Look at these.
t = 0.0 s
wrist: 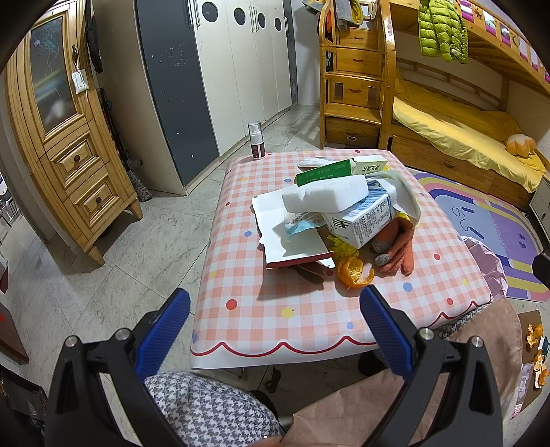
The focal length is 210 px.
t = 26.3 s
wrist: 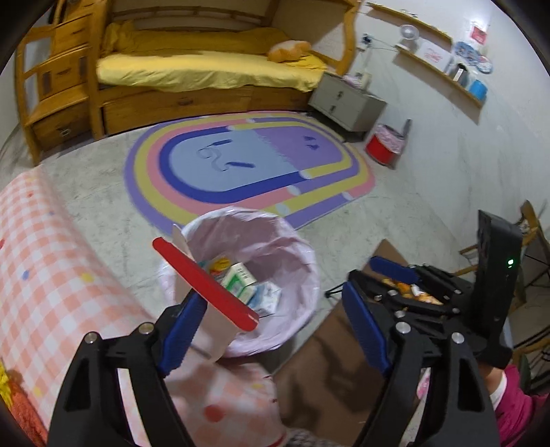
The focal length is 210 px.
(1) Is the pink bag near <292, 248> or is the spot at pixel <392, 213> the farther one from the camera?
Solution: The spot at pixel <392, 213>, I'd say.
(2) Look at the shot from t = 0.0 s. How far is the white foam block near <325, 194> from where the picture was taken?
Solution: Approximately 23.0 cm.
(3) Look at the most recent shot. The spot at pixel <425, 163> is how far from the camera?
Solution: It's roughly 129.7 cm from the lens.
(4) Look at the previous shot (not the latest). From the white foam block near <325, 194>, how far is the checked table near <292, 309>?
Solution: Roughly 14.0 cm in a straight line.
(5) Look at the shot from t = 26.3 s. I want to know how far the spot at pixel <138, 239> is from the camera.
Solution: 57.0 cm or so.
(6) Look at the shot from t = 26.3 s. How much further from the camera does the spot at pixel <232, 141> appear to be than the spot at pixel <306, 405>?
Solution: About 80.5 cm.
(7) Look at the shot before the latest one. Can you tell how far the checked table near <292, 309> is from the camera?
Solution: The camera is 24.1 cm from the checked table near <292, 309>.
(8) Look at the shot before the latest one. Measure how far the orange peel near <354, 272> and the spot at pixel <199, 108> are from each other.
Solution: They're about 122.3 cm apart.
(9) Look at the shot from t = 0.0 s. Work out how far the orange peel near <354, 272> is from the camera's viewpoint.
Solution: Around 24.6 cm.
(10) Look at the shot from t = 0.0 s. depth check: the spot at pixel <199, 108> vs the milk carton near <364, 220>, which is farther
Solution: Looks like the spot at pixel <199, 108>.
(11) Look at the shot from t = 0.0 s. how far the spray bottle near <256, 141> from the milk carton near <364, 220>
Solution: approx 36.2 cm
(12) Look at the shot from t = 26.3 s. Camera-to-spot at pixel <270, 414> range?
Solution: Around 13.0 cm.
